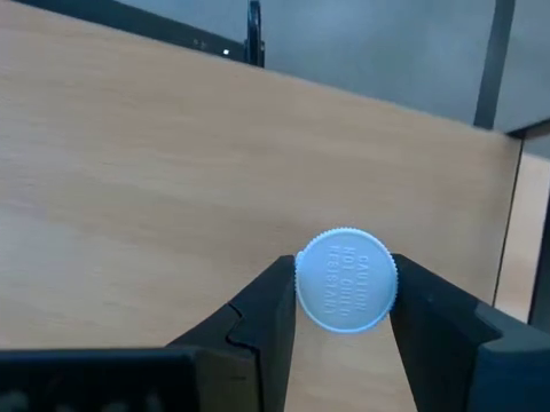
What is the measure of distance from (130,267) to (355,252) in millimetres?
101

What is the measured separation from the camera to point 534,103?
119.2cm

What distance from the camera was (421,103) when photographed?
3.829 ft

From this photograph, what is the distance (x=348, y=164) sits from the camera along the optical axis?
15.9cm

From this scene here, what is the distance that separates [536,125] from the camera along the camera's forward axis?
15.1 centimetres

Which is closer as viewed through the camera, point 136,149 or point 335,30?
point 136,149

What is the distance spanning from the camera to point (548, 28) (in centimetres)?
121.2

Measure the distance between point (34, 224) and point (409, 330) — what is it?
144 millimetres

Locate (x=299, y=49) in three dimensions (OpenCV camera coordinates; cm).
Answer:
(7.9, -48.7, 114.9)

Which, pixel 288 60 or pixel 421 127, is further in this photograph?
pixel 288 60

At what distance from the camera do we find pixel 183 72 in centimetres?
15.9

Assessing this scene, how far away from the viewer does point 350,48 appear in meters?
1.160

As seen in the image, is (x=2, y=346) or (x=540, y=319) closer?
(x=540, y=319)

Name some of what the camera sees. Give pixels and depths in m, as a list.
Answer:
- pale ribbed cap [346,280]: 0.091 m

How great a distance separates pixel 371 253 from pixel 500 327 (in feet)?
0.116

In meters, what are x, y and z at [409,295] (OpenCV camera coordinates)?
(0.031, 0.021, 0.083)

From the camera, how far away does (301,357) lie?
155mm

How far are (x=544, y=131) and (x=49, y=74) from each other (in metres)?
0.206
